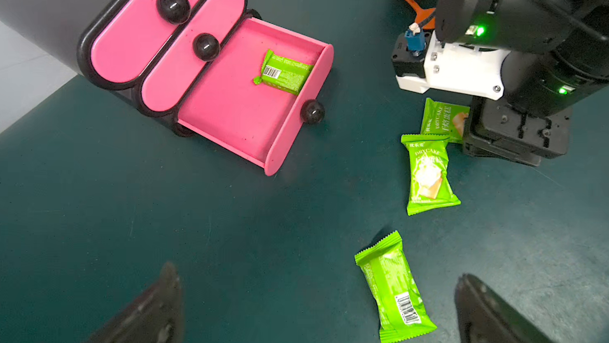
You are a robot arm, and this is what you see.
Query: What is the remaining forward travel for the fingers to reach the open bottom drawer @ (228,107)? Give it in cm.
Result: about 28.3 centimeters
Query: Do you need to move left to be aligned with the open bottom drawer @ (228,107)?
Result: yes
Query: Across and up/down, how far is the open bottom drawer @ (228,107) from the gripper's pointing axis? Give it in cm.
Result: left 12.4 centimeters; down 5.0 centimeters
